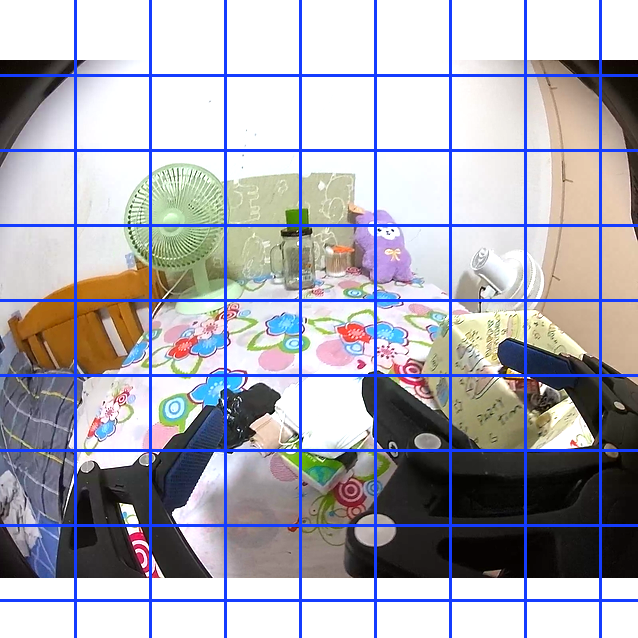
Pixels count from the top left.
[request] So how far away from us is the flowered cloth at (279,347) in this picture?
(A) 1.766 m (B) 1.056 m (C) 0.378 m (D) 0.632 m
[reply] (C)
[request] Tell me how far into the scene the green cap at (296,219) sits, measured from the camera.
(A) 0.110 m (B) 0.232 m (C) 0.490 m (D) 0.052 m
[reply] (C)
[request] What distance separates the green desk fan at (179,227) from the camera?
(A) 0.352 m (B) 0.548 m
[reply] (A)
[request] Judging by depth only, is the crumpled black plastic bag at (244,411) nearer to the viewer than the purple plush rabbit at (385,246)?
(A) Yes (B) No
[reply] (A)
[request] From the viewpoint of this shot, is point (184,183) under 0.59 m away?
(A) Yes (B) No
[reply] (A)
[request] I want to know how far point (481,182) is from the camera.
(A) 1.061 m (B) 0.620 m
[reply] (B)
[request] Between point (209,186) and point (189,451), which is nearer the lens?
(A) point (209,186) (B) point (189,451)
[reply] (B)
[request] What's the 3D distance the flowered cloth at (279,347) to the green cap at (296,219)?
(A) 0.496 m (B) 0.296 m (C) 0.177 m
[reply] (B)
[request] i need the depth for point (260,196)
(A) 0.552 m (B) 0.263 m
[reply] (A)
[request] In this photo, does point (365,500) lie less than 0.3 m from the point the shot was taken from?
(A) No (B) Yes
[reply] (B)
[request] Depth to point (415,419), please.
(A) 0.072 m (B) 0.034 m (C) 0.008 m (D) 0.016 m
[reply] (A)
